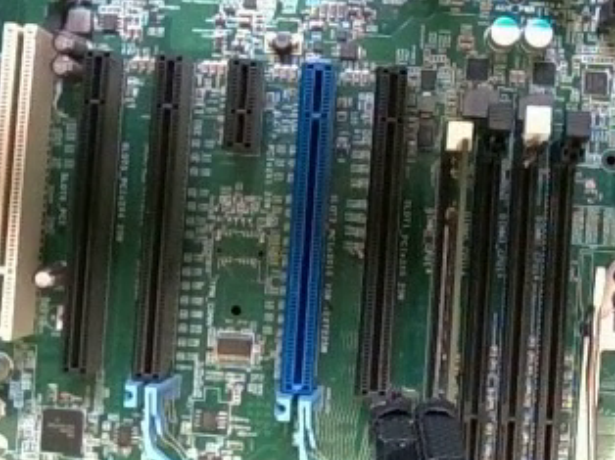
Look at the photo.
**Question:** Is distance camera to the spot at pixel (190, 421) smaller than 50 centimetres? Reply YES or NO.
**Answer:** YES

**Question:** How far do you reckon the spot at pixel (337, 269) is from the motherboard @ (236, 243), in centimeters?
**Answer:** Approx. 3.0 centimetres

**Question:** Please estimate how far the spot at pixel (512, 414) lies from the spot at pixel (333, 184). Give it in centimeters.
**Answer:** Approx. 8.0 centimetres

**Question:** How long would a straight line from the spot at pixel (73, 100) to the spot at pixel (527, 331) be, in centimeters?
**Answer:** Approx. 14.4 centimetres

**Question:** Say how far the spot at pixel (187, 30) is from the spot at pixel (190, 421). Give it in centimeters.
**Answer:** Approx. 11.2 centimetres

